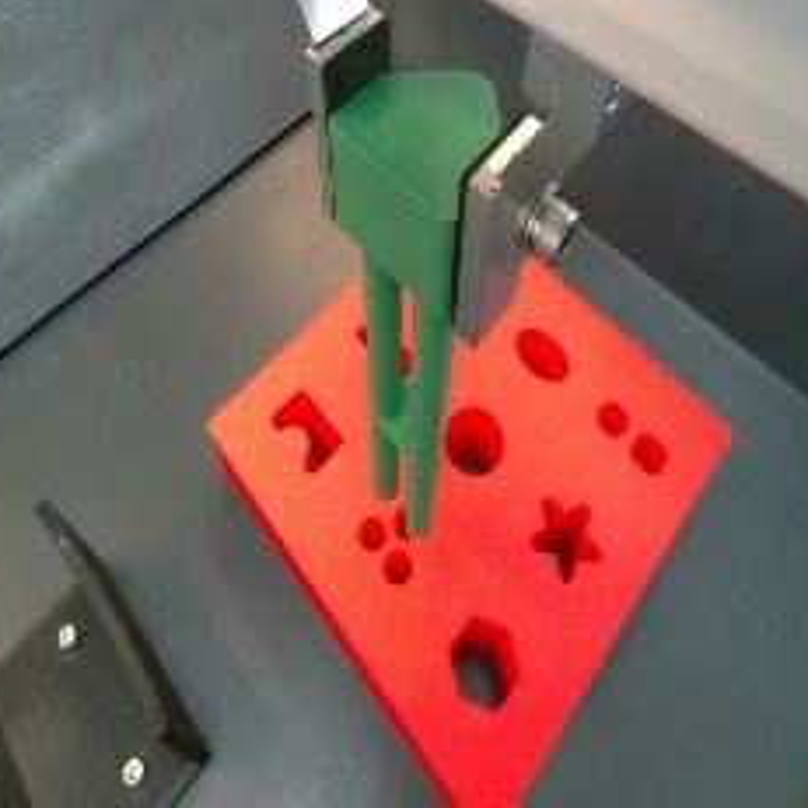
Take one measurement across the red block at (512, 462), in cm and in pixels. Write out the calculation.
Real size ≈ 22.7 cm
Opposite edges: (340, 635), (632, 343)
Size in pixels = √((632 − 340)² + (635 − 343)²) = 413 px
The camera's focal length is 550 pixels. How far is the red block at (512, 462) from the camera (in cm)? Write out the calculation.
Depth = focal length × real size ÷ size in pixels = 550 × 22.7 ÷ 413 = 30.2 cm
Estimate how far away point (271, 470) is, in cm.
31.8
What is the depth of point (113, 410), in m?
0.392
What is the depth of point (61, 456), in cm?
37.7
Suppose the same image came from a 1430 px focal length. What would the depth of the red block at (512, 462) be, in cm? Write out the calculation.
Depth = focal length × real size ÷ size in pixels = 1430 × 22.7 ÷ 413 = 78.6 cm
